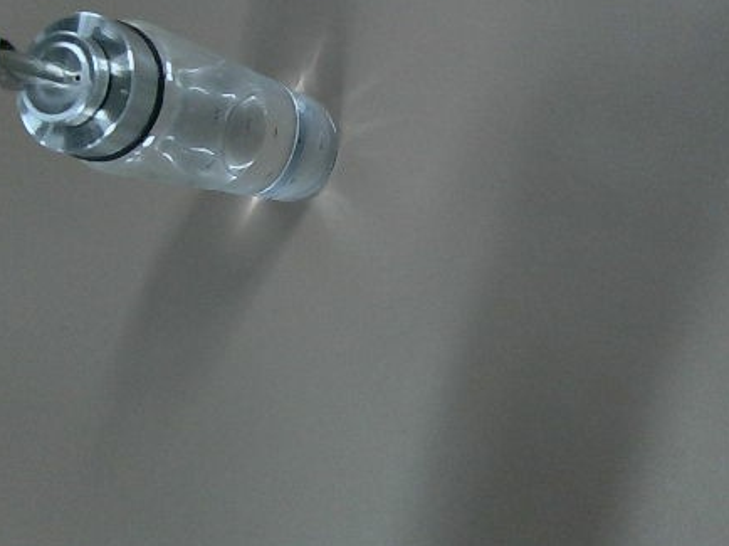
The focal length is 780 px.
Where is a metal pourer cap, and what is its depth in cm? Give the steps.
Pixel: (86, 83)
Opposite edges: (20, 115), (102, 17)
Size in pixels = √((102 − 20)² + (115 − 17)²) = 128 px
True size ≈ 4.6 cm
Distance = focal length × true size ÷ size in pixels = 780 × 4.6 ÷ 128 = 28.0 cm
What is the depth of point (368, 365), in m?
0.407
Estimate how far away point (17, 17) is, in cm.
49.4
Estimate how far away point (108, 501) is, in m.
0.448
